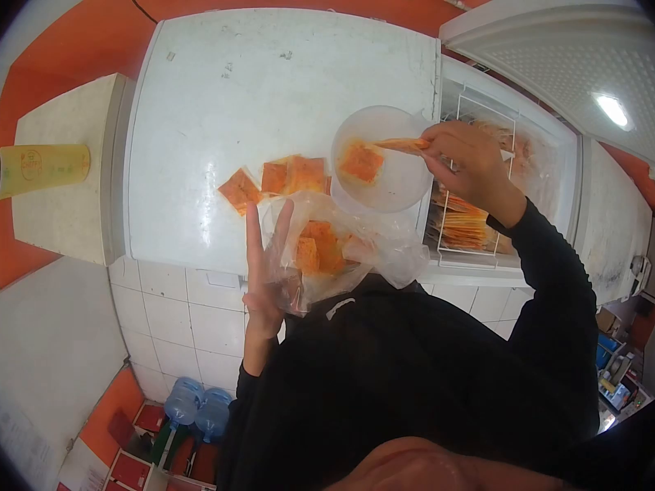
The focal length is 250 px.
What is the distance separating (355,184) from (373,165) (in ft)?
0.176

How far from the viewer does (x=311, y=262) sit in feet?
1.594

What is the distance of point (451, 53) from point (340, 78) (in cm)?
36.8

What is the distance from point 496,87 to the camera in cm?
52.6

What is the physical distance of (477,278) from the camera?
2.297ft

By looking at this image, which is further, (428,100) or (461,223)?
(461,223)

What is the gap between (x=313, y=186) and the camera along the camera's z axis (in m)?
0.472

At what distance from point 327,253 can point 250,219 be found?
9.98 inches

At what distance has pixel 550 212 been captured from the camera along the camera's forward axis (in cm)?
71.5

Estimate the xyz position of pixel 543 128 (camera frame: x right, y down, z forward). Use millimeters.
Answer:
(787, -428, 588)

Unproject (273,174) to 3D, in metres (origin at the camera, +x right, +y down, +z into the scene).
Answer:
(-0.104, -0.135, 0.463)

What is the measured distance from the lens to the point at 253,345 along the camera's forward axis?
0.296 metres

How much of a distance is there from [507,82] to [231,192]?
0.846 m

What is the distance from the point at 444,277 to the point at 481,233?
222mm

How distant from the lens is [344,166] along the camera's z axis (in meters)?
0.474

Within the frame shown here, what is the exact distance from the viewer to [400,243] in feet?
1.457

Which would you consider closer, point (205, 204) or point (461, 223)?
point (205, 204)

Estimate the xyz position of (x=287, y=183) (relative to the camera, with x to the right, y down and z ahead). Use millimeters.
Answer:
(-76, -118, 470)

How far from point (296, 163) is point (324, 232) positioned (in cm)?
14.7

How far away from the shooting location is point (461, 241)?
0.709 metres
